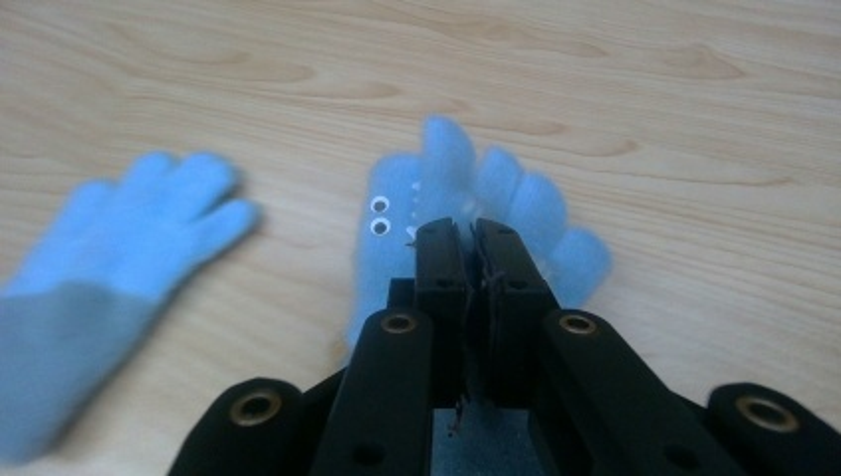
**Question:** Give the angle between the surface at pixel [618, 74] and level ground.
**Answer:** 0°

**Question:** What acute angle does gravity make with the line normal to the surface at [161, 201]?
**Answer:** 9°

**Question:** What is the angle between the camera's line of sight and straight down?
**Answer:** 28°

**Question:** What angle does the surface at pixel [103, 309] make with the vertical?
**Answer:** 75°

